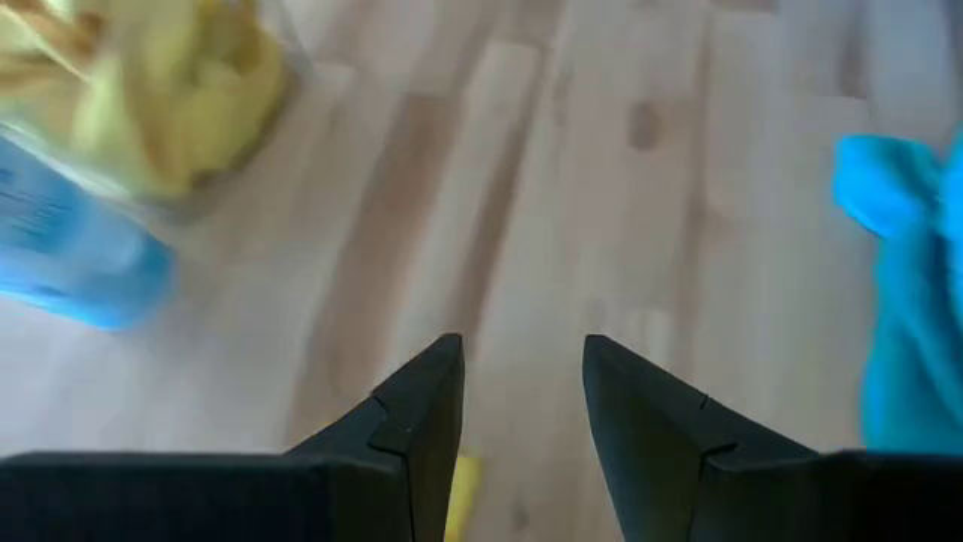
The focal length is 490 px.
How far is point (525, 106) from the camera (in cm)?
29.5
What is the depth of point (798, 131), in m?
0.26
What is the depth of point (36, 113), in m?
0.25
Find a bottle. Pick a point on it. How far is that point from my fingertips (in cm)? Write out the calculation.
Where the fingertips would meet: pixel (529, 360), depth: about 11.0 cm
Bottle: pixel (85, 265), depth: about 22.6 cm
Ahead = object depth - fingertip depth = 22.6 - 11.0 = 11.6 cm
Right of the fingertips: about -19.8 cm
Down from the fingertips: about -2.4 cm
Distance = sqrt(ahead^2 + right^2 + down^2) = sqrt(11.6^2 + (-19.8)^2 + (-2.4)^2) = 23.1 cm
